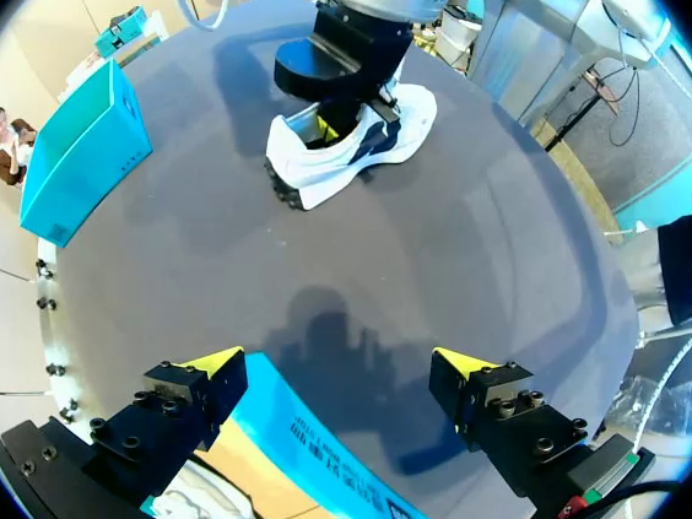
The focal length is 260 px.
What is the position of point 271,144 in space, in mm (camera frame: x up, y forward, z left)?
(123, 249, 79)

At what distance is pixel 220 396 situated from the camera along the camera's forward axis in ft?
0.260

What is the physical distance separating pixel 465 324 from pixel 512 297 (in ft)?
0.295

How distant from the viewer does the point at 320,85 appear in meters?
0.163

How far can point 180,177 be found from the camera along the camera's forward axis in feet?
1.114

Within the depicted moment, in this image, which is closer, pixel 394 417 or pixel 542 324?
pixel 394 417

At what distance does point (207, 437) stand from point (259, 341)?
9.17 inches

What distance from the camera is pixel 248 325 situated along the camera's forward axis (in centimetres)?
29.0

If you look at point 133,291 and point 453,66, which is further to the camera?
point 453,66

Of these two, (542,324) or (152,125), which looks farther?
(152,125)

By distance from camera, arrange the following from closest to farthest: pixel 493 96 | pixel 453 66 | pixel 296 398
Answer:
pixel 296 398, pixel 493 96, pixel 453 66

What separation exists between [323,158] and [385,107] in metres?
0.089

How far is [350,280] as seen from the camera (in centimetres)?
31.2

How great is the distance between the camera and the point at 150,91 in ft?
1.329

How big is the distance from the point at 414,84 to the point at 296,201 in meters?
0.352

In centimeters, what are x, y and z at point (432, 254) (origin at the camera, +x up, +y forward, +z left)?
(0.6, 32.6, -11.3)

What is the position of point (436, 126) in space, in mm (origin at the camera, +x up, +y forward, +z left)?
(227, 387, -157)

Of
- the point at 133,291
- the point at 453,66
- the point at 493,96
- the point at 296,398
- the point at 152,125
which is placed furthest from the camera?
the point at 453,66

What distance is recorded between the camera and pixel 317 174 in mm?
285

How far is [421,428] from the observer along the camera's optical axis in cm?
26.6

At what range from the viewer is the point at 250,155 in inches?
13.92

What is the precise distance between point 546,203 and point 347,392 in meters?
0.456

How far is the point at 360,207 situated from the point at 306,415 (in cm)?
26.3
